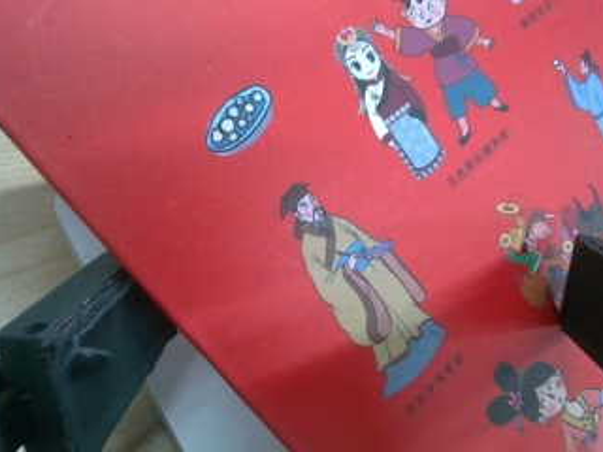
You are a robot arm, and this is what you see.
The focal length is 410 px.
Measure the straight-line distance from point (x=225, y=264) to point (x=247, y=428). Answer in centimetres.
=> 6.2
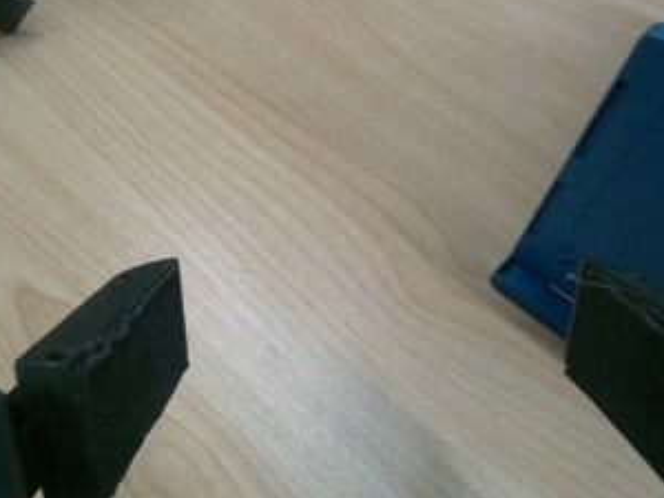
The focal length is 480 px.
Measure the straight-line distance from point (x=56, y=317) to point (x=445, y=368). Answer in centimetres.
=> 13.1
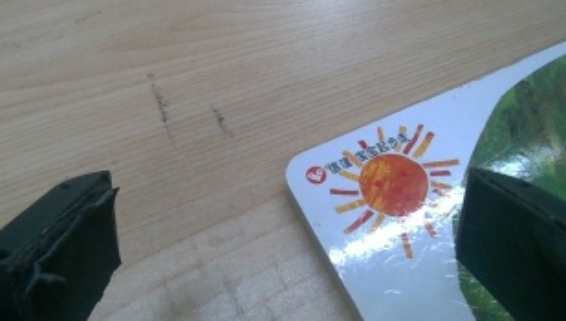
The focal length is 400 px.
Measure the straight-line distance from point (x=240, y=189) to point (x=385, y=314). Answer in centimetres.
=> 6.3
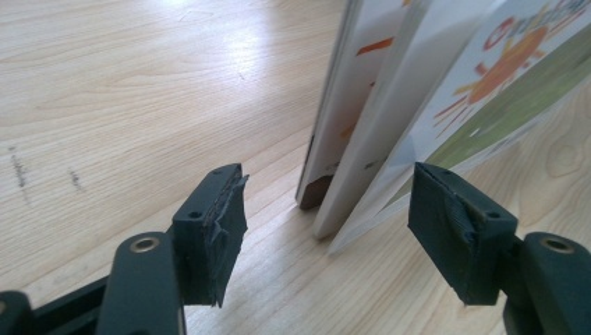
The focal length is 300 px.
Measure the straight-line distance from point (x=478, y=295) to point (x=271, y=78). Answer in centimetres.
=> 19.2
